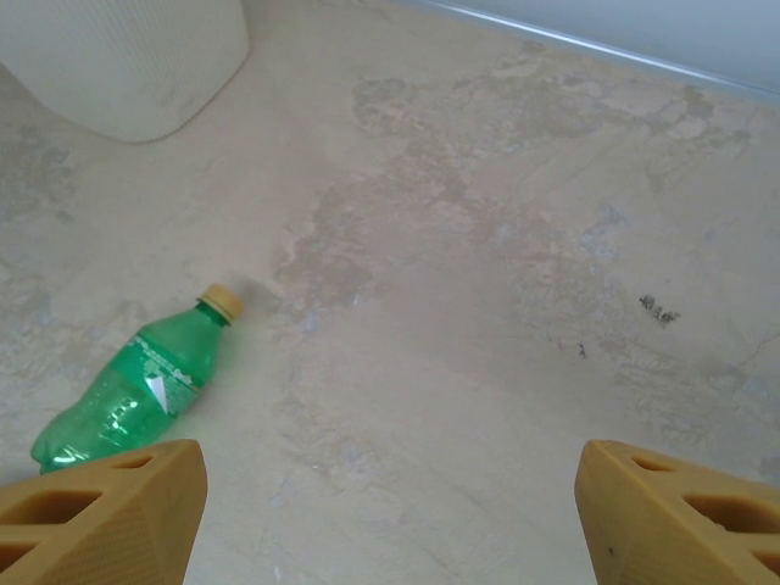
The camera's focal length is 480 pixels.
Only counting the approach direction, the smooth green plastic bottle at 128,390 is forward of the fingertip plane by 0.178 m.
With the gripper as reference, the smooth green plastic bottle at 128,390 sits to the left.
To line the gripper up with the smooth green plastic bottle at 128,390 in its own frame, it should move 0.172 m left and 0.127 m down.
